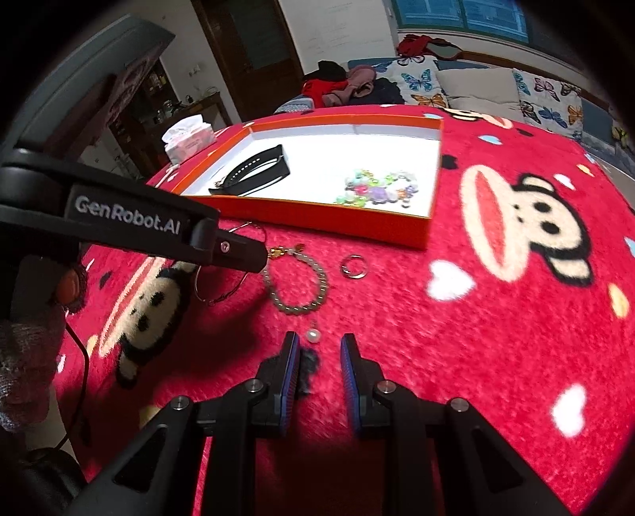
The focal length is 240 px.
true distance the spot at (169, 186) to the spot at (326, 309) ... 42.0 centimeters.
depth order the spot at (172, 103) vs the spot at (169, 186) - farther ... The spot at (172, 103).
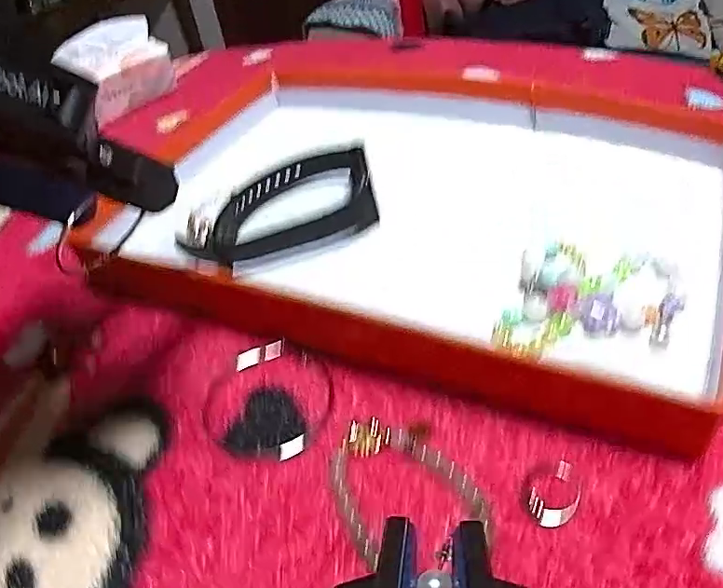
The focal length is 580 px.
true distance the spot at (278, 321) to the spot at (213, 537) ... 8.5 centimeters.
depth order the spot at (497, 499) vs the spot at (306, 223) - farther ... The spot at (306, 223).
